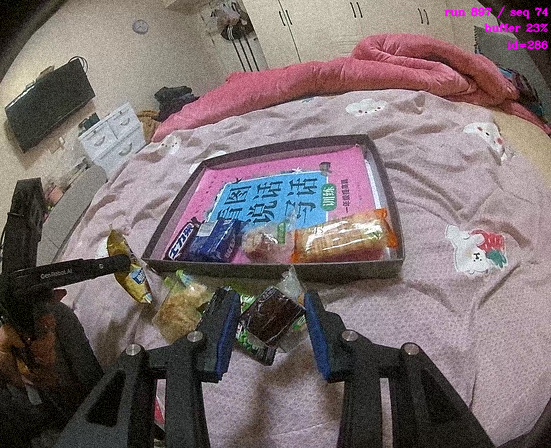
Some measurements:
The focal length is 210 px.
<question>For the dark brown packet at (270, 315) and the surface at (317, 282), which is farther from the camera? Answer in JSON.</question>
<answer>{"value": "surface at (317, 282)"}</answer>
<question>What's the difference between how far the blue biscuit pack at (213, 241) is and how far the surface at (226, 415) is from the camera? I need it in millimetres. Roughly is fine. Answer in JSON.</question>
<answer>{"value_mm": 93}</answer>
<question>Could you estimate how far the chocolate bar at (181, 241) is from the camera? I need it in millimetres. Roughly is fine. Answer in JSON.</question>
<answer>{"value_mm": 252}</answer>
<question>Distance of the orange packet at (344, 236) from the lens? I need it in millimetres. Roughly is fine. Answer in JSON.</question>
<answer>{"value_mm": 180}</answer>
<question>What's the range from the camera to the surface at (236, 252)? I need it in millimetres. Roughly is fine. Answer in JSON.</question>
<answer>{"value_mm": 229}</answer>
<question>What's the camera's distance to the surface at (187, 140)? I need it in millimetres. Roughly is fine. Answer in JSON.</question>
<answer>{"value_mm": 528}</answer>
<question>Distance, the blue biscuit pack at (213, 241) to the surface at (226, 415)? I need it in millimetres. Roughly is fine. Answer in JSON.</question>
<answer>{"value_mm": 174}</answer>
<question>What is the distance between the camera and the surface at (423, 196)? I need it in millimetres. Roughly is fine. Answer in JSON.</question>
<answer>{"value_mm": 205}</answer>
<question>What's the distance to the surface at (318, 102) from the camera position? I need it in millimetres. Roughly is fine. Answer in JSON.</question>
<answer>{"value_mm": 433}</answer>
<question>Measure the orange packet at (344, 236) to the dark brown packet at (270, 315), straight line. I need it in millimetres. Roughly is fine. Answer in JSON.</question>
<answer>{"value_mm": 108}</answer>
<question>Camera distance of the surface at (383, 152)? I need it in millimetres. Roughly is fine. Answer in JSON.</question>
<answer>{"value_mm": 271}</answer>
